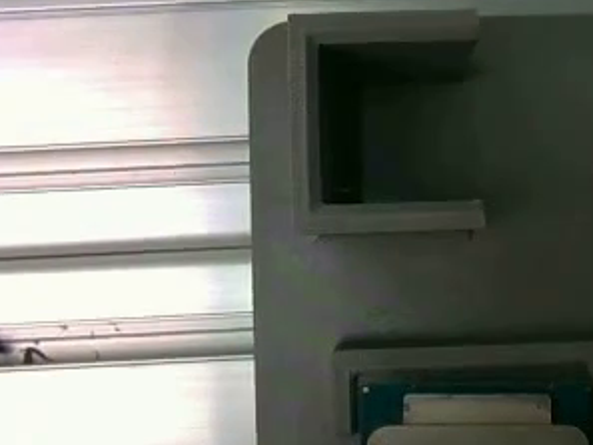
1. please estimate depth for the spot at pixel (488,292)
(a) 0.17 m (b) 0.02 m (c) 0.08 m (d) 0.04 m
a
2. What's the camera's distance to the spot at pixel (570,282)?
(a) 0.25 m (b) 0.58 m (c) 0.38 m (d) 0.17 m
d
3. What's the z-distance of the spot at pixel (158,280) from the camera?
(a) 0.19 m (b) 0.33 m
a
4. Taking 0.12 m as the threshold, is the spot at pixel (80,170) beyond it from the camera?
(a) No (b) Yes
b
